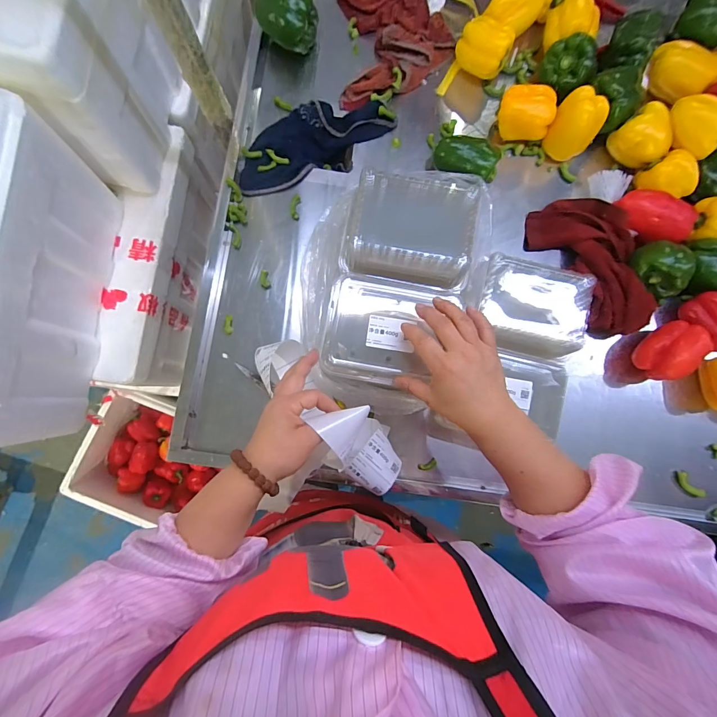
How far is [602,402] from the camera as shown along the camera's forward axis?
56.5 centimetres

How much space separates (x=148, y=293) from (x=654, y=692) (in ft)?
2.622

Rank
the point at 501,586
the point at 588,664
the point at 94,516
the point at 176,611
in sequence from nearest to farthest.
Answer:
the point at 588,664
the point at 501,586
the point at 176,611
the point at 94,516

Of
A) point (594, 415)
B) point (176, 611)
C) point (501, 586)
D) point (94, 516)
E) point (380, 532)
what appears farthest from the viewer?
point (94, 516)

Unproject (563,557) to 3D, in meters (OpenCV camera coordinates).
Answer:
(0.180, 0.175, 0.313)

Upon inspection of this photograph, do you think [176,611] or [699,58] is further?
[699,58]

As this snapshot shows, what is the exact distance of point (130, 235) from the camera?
0.679 m

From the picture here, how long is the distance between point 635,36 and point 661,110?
0.450 feet

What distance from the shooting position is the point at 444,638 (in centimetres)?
20.9

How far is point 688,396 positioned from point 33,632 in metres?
0.841

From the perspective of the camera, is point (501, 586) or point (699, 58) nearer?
point (501, 586)

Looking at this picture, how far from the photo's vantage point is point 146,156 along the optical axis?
63.2 centimetres

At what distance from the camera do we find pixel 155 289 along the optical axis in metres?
0.687

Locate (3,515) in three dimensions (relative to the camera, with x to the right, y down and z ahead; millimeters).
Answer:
(-1176, 521, 1184)

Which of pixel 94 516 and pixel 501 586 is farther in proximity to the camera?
pixel 94 516

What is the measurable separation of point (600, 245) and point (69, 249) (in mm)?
809

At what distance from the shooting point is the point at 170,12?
1.358ft

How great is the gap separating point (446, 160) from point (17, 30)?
552 millimetres

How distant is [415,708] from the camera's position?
0.163 metres

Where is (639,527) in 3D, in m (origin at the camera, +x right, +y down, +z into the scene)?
(0.251, 0.151, 0.319)

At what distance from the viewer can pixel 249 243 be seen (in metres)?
0.583

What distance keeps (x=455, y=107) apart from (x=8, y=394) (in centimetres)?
80.2

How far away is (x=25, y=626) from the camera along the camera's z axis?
233 mm
